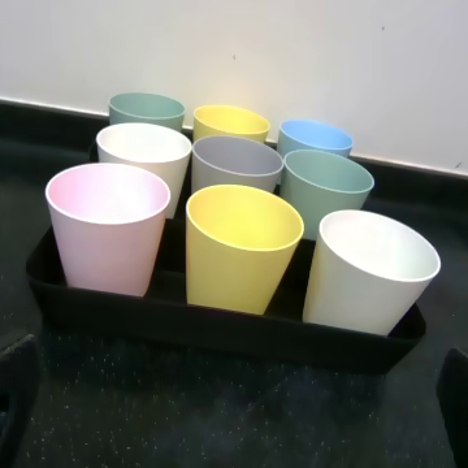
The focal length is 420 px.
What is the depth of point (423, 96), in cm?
49.9
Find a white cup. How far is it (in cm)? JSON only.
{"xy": [368, 272], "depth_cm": 24.6}
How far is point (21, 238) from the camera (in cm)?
36.2
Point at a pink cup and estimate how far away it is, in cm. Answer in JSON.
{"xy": [107, 225], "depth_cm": 24.9}
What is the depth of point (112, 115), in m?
0.427
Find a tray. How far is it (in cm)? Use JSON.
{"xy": [202, 330], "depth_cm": 28.1}
